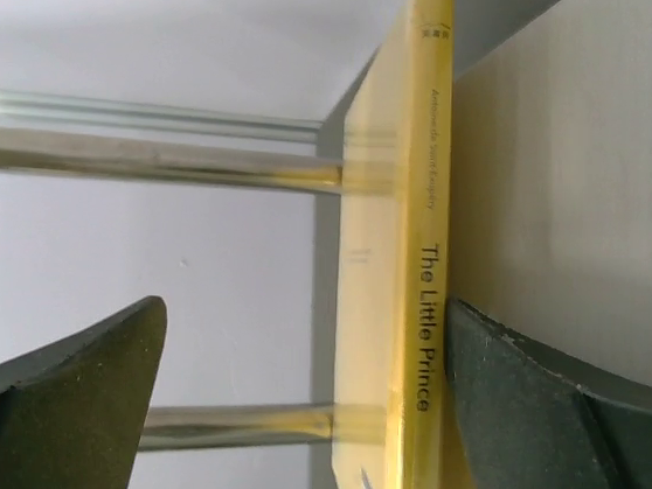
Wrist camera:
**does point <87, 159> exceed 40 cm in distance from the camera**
No.

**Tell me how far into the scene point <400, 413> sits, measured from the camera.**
I'd estimate 13.7 cm.

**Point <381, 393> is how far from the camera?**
It's roughly 15.3 cm from the lens.

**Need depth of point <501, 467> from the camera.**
The camera is 10.1 cm from point <501, 467>.

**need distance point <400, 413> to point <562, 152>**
Straight line: 8.7 cm.

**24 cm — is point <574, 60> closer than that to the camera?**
Yes.

